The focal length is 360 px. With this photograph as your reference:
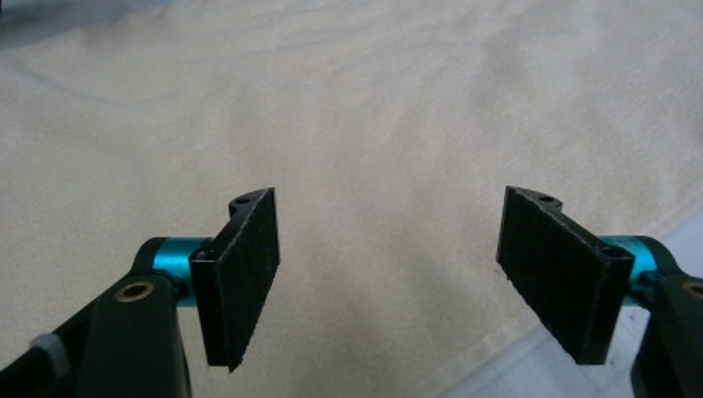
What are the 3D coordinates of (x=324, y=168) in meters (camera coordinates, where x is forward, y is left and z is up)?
(0.179, 0.013, 0.015)

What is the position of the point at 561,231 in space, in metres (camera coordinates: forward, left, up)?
(0.078, -0.046, -0.007)

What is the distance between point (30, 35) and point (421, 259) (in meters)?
0.36

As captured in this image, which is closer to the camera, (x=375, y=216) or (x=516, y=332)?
(x=516, y=332)

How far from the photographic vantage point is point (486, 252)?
0.473ft

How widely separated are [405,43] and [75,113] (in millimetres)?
215

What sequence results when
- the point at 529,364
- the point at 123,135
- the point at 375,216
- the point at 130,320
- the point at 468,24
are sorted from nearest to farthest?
the point at 130,320 < the point at 529,364 < the point at 375,216 < the point at 123,135 < the point at 468,24

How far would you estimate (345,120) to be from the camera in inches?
7.83

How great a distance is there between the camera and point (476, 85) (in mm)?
208

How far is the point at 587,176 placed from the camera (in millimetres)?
163

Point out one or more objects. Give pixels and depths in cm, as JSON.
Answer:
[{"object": "towel", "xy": [357, 116], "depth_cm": 20.0}]

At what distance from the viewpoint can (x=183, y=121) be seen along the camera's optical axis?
0.21 meters

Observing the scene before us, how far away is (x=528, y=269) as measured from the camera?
90mm

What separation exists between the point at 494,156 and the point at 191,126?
0.17 meters

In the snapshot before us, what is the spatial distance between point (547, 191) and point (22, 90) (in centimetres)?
33.1

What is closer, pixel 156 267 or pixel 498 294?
pixel 156 267

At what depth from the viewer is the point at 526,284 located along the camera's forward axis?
9.0 cm

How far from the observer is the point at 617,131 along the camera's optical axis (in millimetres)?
178
